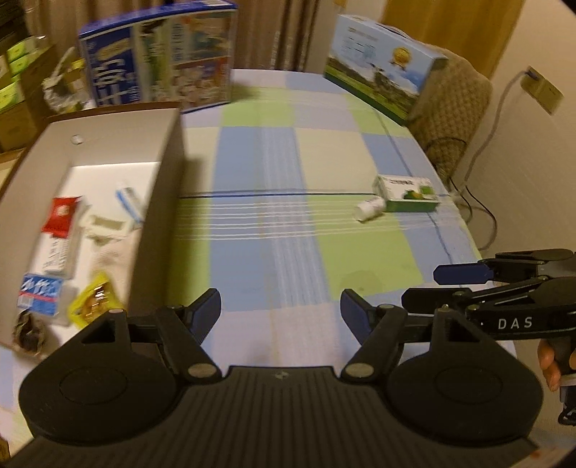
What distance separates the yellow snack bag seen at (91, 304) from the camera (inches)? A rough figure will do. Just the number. 9
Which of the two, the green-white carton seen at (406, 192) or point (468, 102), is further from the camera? point (468, 102)
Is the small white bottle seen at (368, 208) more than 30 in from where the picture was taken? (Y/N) N
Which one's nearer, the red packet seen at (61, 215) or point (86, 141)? red packet seen at (61, 215)
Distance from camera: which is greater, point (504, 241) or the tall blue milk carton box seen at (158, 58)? point (504, 241)
